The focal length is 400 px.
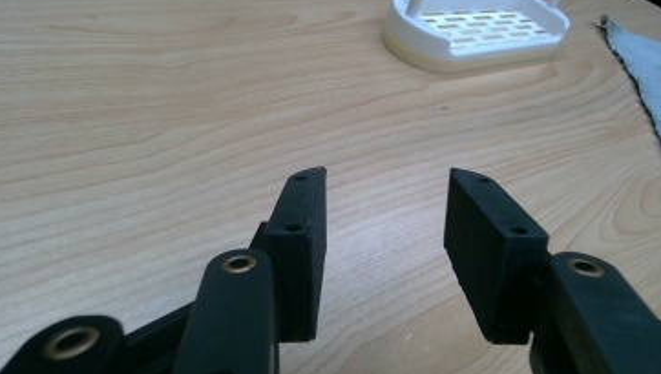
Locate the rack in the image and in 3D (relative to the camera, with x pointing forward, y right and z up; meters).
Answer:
(477,31), at (0.288, 0.110, 0.116)

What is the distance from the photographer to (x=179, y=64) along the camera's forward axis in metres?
0.213

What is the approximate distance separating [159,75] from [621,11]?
50.5cm

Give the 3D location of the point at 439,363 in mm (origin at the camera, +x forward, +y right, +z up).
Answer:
(135, 37, -61)

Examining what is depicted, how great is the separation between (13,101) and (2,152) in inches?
1.23

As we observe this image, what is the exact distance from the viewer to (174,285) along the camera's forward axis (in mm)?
136

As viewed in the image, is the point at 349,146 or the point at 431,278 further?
the point at 349,146

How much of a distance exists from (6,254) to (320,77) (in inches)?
6.47

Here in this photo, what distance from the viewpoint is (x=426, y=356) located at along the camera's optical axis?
135mm

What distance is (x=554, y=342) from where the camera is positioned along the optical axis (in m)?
0.065

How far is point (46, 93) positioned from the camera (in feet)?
0.596

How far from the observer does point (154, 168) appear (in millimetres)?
166

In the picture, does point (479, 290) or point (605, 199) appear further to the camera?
point (605, 199)

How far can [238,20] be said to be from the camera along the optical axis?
0.255 metres

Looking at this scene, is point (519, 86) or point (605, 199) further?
point (519, 86)

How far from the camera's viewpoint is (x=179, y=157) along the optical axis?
172 millimetres

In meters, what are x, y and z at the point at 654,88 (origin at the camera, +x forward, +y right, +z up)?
(0.313, 0.269, 0.082)

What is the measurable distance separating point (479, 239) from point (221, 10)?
242mm
